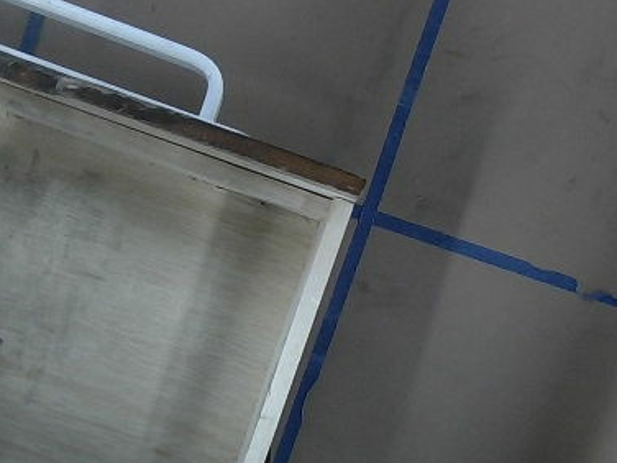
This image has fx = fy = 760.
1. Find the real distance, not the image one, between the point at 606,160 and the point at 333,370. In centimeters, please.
23.4 cm.
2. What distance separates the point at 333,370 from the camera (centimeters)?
51.8 cm.
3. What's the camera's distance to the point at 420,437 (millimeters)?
522 mm.
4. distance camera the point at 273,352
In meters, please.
0.397 m.
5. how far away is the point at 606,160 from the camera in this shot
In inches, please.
20.2 in.
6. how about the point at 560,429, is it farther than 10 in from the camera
Yes.
